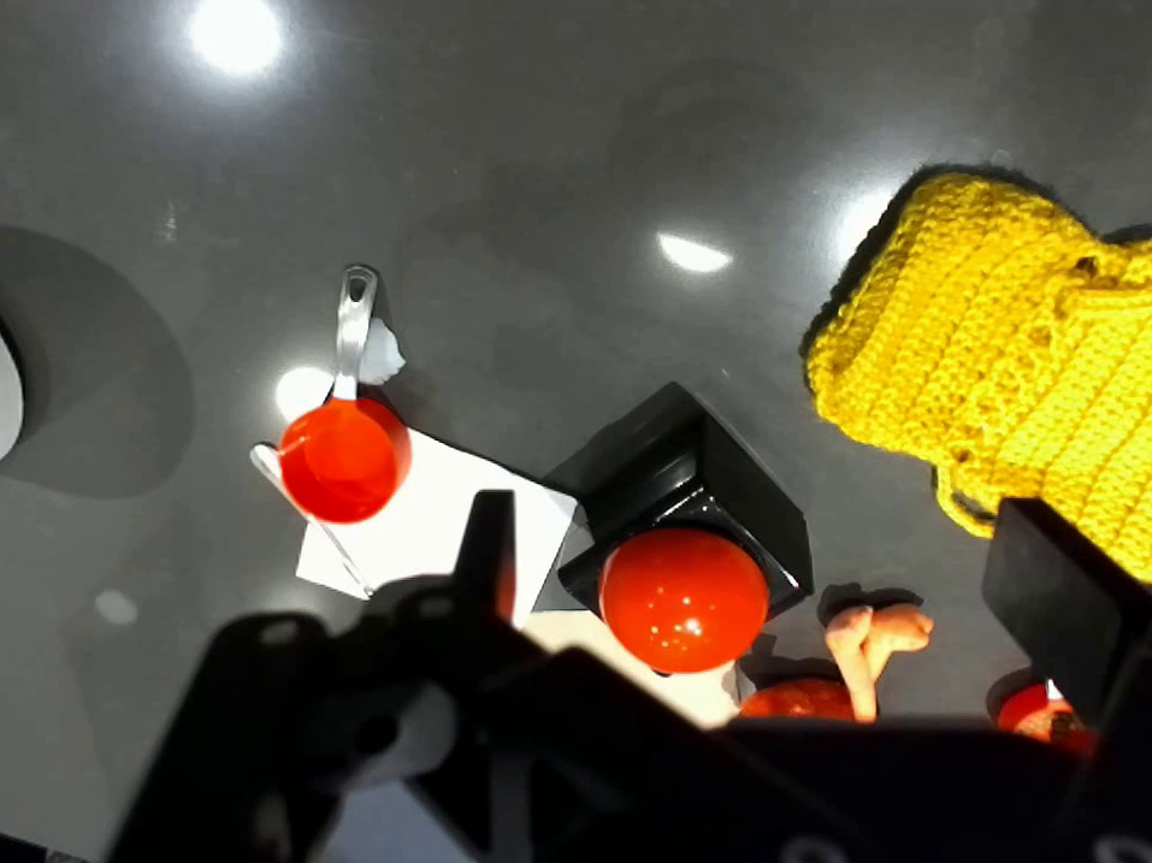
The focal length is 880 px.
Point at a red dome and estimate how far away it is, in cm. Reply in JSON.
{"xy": [683, 581], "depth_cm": 43.3}
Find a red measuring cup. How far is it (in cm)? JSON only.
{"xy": [346, 449], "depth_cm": 52.3}
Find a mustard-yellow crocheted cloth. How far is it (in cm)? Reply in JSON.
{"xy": [1121, 380], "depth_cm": 42.6}
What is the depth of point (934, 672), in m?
0.573
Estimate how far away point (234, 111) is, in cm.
45.9
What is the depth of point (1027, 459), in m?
0.453
